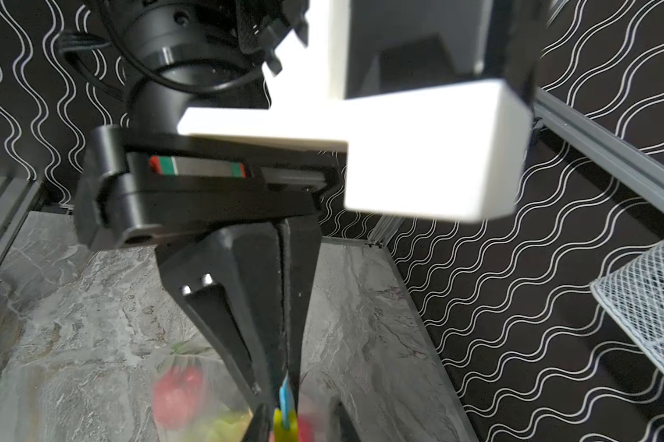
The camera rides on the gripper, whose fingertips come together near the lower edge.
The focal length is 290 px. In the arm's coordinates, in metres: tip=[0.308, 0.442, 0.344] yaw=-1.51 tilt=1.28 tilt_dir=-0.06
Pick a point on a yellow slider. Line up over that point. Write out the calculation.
Yellow slider: pixel (285, 436)
Spot straight below the gripper: below the image
Error right in the image ≈ 0.003 m
Error up in the image ≈ 0.000 m
Image right, in the arm's axes = (cos(yaw), sin(yaw)) = (cos(-1.51), sin(-1.51)) = (0.061, -0.998)
Image up, in the arm's axes = (-sin(yaw), cos(yaw)) = (0.998, 0.061)
Move = error right × image right + error up × image up = 0.003 × (0.061, -0.998) + 0.000 × (0.998, 0.061) = (0.000, -0.003) m
Goal = tip + move = (0.308, 0.442) + (0.000, -0.003) = (0.308, 0.439) m
Length of the move = √(0.000² + (-0.003)²) = 0.003 m
Lined up to begin with (within 0.02 m)? 0.003 < 0.02, so yes
